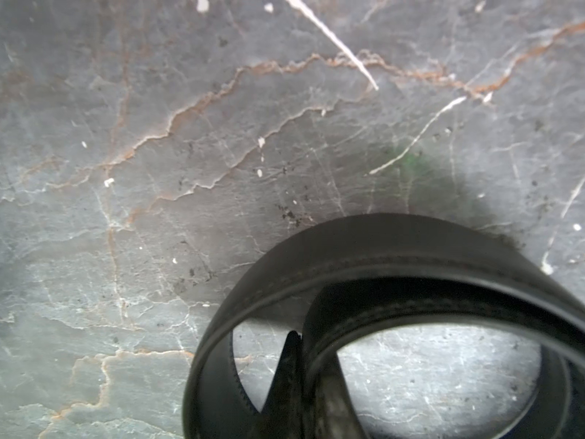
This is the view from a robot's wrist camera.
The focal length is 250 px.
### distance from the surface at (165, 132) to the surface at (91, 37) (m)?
about 0.034 m

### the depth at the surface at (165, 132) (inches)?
about 3.4 in

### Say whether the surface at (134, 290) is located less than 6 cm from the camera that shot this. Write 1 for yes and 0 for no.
0

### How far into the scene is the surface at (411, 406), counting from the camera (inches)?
about 4.1 in

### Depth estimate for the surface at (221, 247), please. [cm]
about 9.7 cm

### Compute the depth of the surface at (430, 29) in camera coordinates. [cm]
about 6.2 cm

